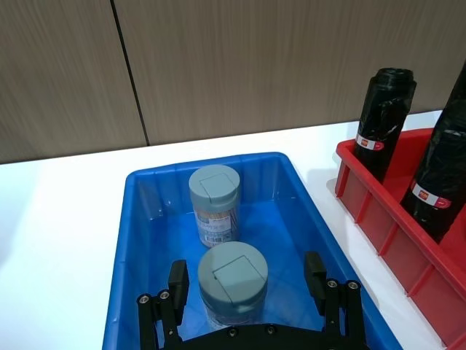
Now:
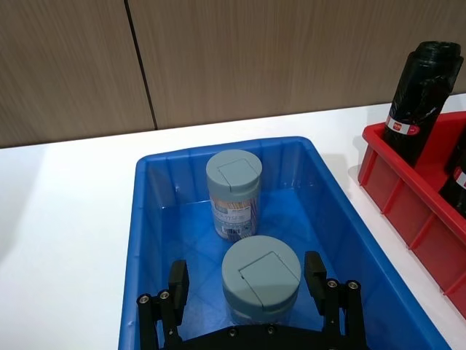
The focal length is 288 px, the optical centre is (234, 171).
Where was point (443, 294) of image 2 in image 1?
[407, 296]
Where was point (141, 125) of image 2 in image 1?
[134, 141]
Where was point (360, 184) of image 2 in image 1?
[337, 196]
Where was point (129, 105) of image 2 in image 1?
[123, 123]
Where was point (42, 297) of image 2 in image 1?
[36, 302]
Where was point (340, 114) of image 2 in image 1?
[322, 130]
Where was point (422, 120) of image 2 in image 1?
[385, 137]
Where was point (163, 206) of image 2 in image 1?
[151, 218]
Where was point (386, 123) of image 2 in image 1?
[356, 140]
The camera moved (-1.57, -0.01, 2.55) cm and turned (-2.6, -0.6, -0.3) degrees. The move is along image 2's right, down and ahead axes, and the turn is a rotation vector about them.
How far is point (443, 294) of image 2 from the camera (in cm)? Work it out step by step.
Same point in image 1: (407, 296)
Lens distortion: small
With the camera's turn undone = (407, 296) rotated by (2.6, 0.6, 0.3) degrees = (407, 282)
Shift in x = 407 - 443 = -36 px
Pixels from centre = 407 - 234 = 173 px
Depth = (focal length * move right - pixels from centre * move ahead) / shift = (288 * (-1.57) - 173 * 2.55) / (-36) = (-452.16 - 441.15) / (-36) = -893.31 / (-36) = 24.8 cm
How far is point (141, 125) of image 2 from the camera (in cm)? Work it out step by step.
Same point in image 1: (134, 141)
Lens distortion: small
With the camera's turn undone = (134, 141) rotated by (2.6, 0.6, 0.3) degrees = (137, 127)
Shift in x = 137 - 141 = -4 px, too small to triangulate
Estimated depth ~ 44.5 cm
